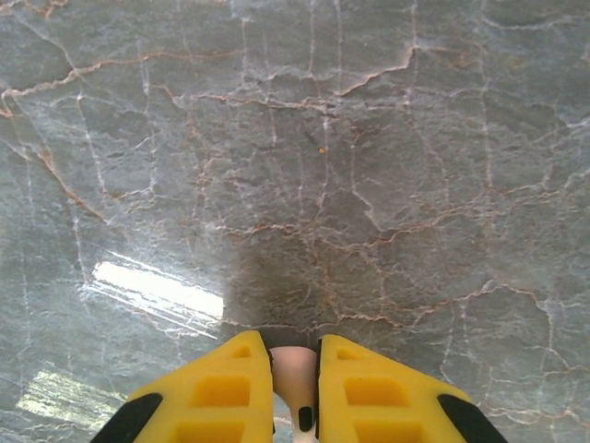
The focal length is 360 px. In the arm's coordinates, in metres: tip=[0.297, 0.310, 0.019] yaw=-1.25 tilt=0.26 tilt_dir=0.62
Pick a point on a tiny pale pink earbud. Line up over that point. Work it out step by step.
Tiny pale pink earbud: at (291, 375)
Where the gripper would land: (300, 354)
Gap right in the picture: about -0.001 m
Gap up in the picture: about -0.004 m
Picture right, in the arm's axes = (cos(yaw), sin(yaw)) = (cos(-1.25), sin(-1.25)) = (0.315, -0.949)
Picture up, in the arm's axes = (-sin(yaw), cos(yaw)) = (0.949, 0.315)
Move = gap right * picture right + gap up * picture up = -0.001 * (0.315, -0.949) + (-0.004) * (0.949, 0.315) = (-0.004, 0.000) m
Target = tip + move = (0.297, 0.310) + (-0.004, 0.000) = (0.293, 0.310) m
Length of the move = sqrt((-0.004)^2 + 0.000^2) = 0.004 m
Lined up already (within 0.02 m)? 0.004 < 0.02, so yes
